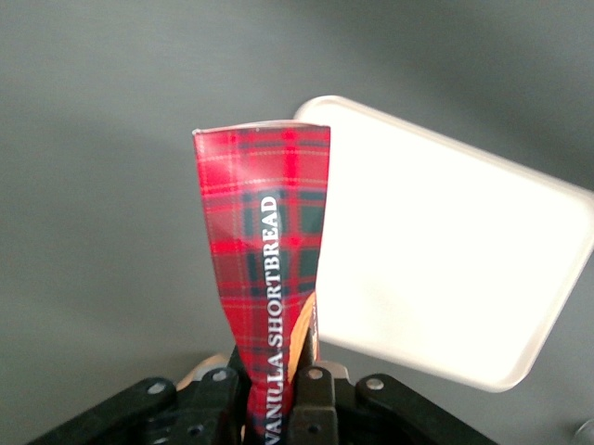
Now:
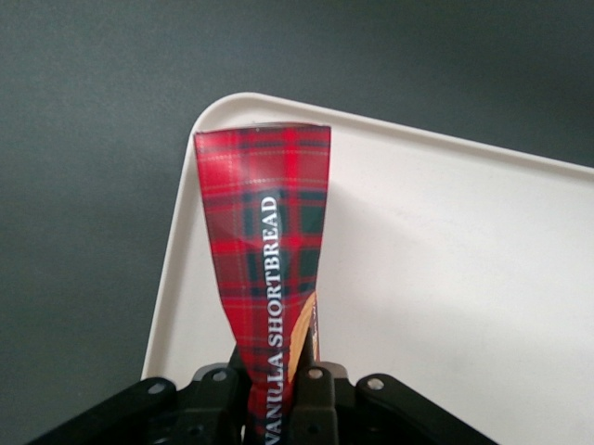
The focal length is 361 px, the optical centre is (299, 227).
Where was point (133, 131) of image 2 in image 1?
[256, 108]
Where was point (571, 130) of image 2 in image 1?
[495, 141]
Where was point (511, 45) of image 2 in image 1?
[472, 88]
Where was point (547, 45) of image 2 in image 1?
[491, 91]
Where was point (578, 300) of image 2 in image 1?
[480, 234]
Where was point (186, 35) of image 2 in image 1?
[292, 57]
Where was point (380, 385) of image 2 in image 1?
on the gripper
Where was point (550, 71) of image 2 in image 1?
[490, 106]
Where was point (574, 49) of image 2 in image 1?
[505, 96]
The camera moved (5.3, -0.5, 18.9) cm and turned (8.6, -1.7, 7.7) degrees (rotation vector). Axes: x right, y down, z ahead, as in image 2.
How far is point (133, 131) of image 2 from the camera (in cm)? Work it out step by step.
Match in image 1: (256, 108)
Lens distortion: small
Without the rotation = (256, 108) rotated by (-8.6, 1.7, -7.7) degrees = (257, 172)
Parallax in x = 257 - 133 = 124 px
Pixels from centre = 257 - 299 = -42 px
Depth = (focal length × move right - pixels from centre × move ahead) / parallax = (361 × 5.3 - (-42) × 18.9) / 124 = (1913.3 - (-793.8)) / 124 = 2707.1 / 124 = 21.8 cm
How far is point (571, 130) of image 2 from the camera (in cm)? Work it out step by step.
Match in image 1: (495, 141)
Lens distortion: small
Without the rotation = (495, 141) rotated by (-8.6, 1.7, -7.7) degrees = (493, 170)
Parallax in x = 493 - 571 = -78 px
Pixels from centre = 493 - 299 = 194 px
Depth = (focal length × move right - pixels from centre × move ahead) / parallax = (361 × 5.3 - 194 × 18.9) / (-78) = (1913.3 - 3666.6) / (-78) = -1753.3 / (-78) = 22.5 cm
